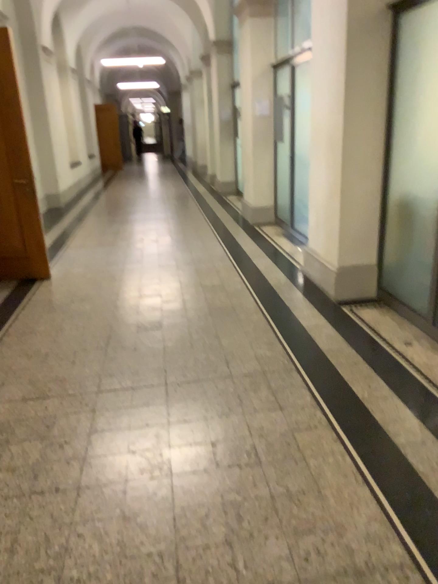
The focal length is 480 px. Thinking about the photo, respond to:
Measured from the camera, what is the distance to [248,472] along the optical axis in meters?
2.13

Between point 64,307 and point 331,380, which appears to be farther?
point 64,307

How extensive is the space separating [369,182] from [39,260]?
3274mm

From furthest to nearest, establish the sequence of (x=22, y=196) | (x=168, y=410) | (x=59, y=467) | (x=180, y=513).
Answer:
(x=22, y=196) → (x=168, y=410) → (x=59, y=467) → (x=180, y=513)

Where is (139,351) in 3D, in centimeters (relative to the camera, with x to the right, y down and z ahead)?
(-56, 42, 333)

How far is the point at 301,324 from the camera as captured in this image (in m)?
3.67

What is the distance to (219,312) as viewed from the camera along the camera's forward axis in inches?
155

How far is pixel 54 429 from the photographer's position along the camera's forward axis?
250 cm

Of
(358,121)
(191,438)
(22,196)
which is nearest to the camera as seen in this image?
(191,438)

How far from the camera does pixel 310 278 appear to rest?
464cm

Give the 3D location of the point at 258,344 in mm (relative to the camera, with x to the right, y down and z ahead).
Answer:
(264, 378, 3363)

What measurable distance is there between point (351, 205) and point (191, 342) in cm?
168

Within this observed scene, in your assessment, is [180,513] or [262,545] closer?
[262,545]

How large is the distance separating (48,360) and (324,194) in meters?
2.57

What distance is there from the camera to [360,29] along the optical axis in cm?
345

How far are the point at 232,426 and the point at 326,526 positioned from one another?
0.74 m

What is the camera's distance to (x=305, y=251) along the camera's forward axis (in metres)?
4.91

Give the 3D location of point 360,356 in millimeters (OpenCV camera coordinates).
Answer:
(904, 422, 3105)

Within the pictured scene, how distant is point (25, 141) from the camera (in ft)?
15.5

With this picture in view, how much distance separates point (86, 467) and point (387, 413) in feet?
4.97

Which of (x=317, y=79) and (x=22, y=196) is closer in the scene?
(x=317, y=79)

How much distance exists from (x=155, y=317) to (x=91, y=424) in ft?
4.84

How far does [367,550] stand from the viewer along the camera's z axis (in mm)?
1727
